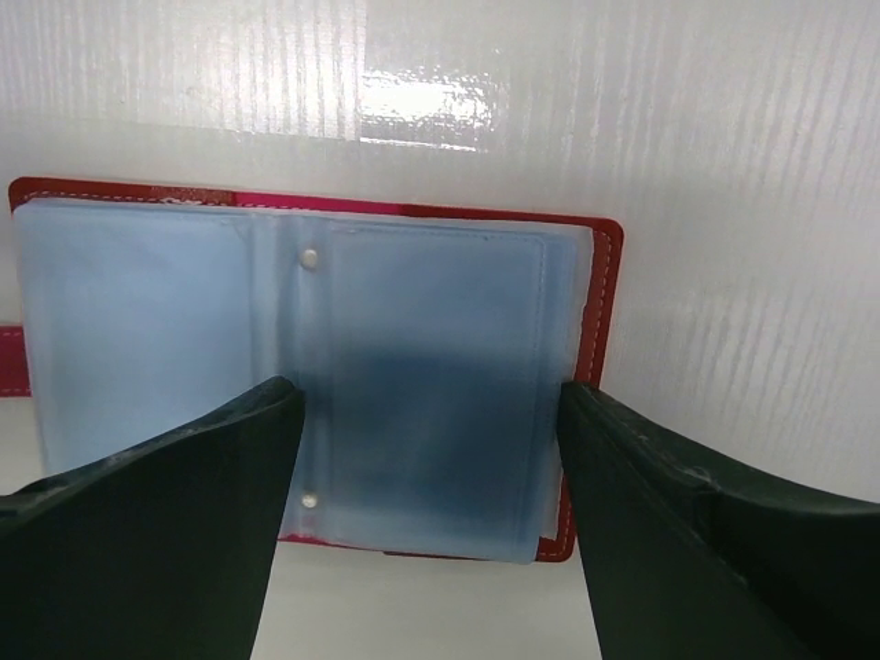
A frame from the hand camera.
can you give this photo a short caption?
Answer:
a gripper reaches over an open red card holder with clear sleeves on a shiny pale surface.
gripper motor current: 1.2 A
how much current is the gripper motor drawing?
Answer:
1.2 A
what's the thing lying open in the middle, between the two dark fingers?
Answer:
it looks like an open card holder or small wallet with clear plastic sleeves.
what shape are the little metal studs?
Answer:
small and round
